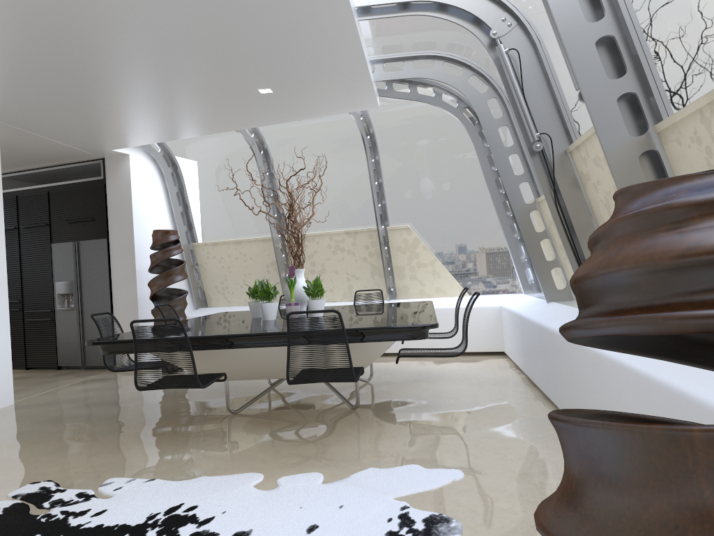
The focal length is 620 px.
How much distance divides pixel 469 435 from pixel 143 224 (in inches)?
235

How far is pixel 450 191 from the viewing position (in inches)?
314

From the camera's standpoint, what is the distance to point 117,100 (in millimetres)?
5906

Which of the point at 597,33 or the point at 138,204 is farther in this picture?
the point at 138,204

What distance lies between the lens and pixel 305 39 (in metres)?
4.65

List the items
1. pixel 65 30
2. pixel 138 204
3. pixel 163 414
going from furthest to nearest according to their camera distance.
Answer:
pixel 138 204 → pixel 163 414 → pixel 65 30

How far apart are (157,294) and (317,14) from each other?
495cm

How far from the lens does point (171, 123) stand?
6.84 m

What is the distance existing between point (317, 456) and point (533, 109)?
2828 millimetres

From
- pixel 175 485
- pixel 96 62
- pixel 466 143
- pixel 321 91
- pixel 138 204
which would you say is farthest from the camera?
pixel 138 204

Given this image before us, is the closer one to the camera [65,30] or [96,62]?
[65,30]

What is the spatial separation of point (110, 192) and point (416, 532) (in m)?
7.17

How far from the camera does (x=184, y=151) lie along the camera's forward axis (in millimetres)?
8893

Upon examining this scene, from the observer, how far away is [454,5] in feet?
14.8

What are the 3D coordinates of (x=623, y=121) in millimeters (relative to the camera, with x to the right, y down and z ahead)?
(1286, -704, 2981)

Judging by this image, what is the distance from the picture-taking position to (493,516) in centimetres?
277

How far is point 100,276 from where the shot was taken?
335 inches

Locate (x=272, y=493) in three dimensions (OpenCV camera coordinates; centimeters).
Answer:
(-43, 117, 320)

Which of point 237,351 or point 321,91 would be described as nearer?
point 237,351

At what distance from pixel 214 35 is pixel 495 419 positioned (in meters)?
3.45

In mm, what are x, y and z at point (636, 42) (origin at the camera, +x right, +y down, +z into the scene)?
(1320, -1066, 2922)

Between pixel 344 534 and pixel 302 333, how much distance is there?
1.40 meters

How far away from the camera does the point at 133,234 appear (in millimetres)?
8314
